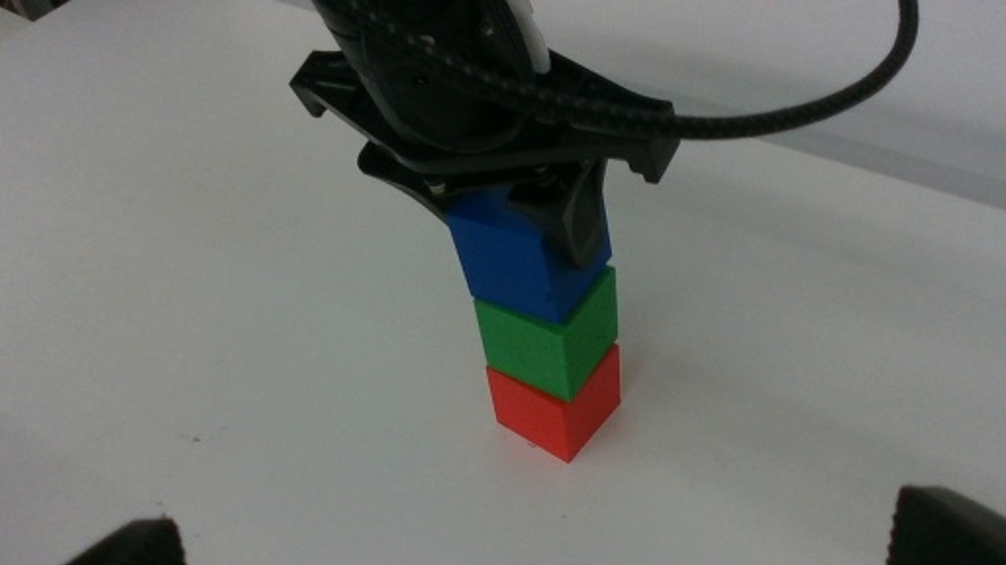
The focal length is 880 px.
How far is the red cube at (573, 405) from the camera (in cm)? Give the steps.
Actual size ≈ 6.8 cm
Opposite edges: (497, 419), (620, 397)
Size in the image = √((620 - 497)² + (419 - 397)²) = 125 px
Depth = focal length × actual size / size in the image = 880 × 6.8 / 125 = 47.9 cm
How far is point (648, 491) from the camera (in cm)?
45.4
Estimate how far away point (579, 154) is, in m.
0.305
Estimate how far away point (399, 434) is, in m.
0.495
